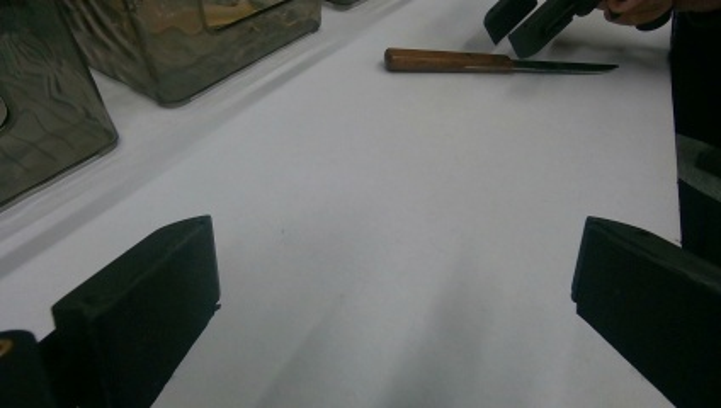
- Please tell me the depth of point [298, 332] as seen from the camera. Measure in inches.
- 5.2 inches
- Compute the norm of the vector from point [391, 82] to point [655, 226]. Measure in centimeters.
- 17.5 centimeters
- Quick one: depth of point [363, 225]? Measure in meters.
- 0.169 meters
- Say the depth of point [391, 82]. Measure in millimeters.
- 254 millimeters
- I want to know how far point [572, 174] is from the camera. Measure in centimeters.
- 21.2 centimeters
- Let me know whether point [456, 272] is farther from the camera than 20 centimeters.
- no
